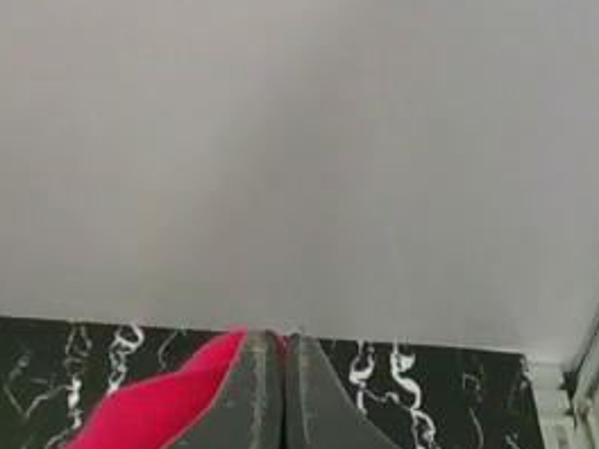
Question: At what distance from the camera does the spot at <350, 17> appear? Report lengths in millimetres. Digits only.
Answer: 620

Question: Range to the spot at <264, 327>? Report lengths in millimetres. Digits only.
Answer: 841

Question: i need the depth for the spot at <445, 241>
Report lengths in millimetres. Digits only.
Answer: 761

